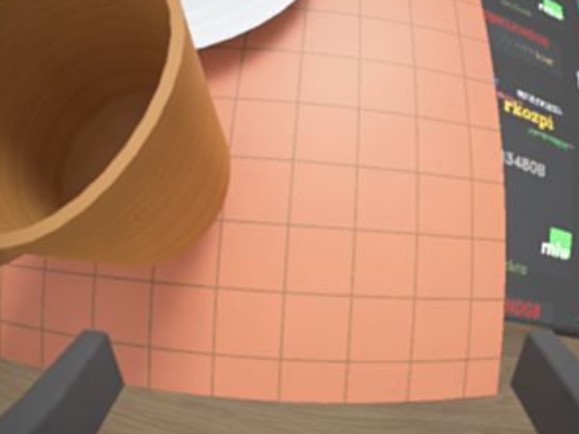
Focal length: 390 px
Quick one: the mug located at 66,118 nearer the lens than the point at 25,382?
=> yes
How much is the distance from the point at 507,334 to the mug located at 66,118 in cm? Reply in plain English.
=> roughly 96.6 cm
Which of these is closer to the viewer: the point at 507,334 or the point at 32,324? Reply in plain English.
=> Closer: the point at 32,324
